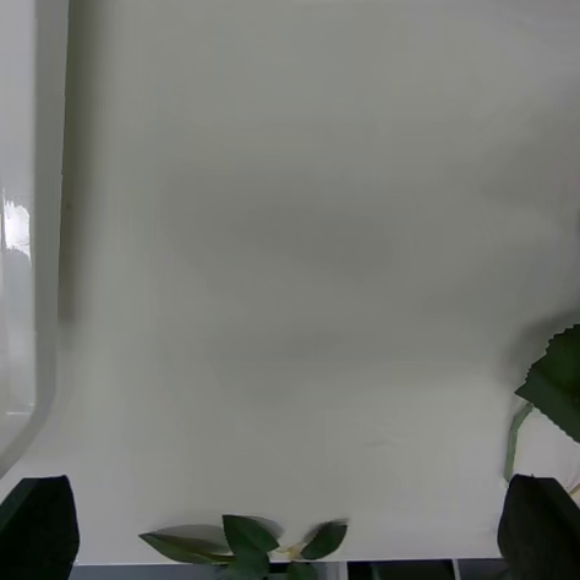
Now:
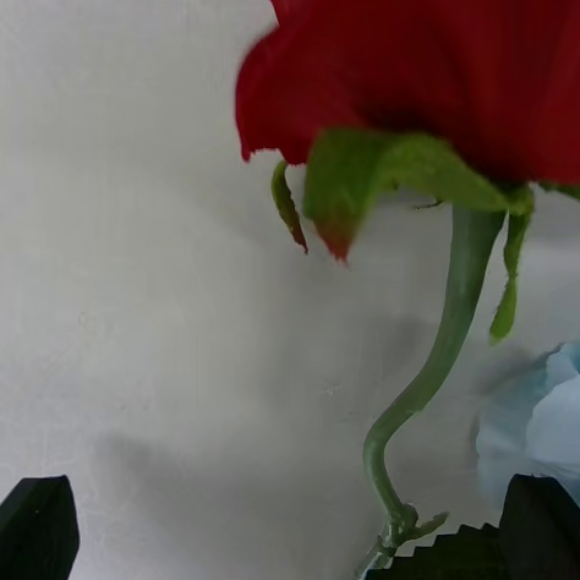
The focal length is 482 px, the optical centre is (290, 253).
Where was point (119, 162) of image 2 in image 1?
[523, 200]
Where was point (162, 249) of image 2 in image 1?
[525, 233]
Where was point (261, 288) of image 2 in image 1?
[556, 247]
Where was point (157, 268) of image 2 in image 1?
[520, 240]
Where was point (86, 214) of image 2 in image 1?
[502, 220]
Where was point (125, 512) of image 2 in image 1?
[460, 350]
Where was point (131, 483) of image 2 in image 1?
[468, 336]
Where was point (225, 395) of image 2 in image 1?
[525, 292]
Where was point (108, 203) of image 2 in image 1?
[512, 215]
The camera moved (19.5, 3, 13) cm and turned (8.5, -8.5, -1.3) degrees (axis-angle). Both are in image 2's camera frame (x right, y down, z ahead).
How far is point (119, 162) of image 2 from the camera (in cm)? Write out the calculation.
Same point in image 1: (523, 200)
Lens distortion: small
With the camera's turn undone = (523, 200) rotated by (-8.5, 8.5, 1.3) degrees = (618, 277)
Shift in x = 618 − 119 = 499 px
Pixels from centre = 618 − 290 = 328 px
Depth = (focal length × move right − pixels from centre × move ahead) / shift = (482 × 19.5 − 328 × 13) / 499 = (9399 − 4264) / 499 = 5135 / 499 = 10.3 cm
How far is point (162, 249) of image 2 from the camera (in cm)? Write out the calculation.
Same point in image 1: (525, 233)
Lens distortion: small
With the camera's turn undone = (525, 233) rotated by (-8.5, 8.5, 1.3) degrees = (623, 313)
Shift in x = 623 − 162 = 461 px
Pixels from centre = 623 − 290 = 333 px
Depth = (focal length × move right − pixels from centre × move ahead) / shift = (482 × 19.5 − 333 × 13) / 461 = (9399 − 4329) / 461 = 5070 / 461 = 11.0 cm
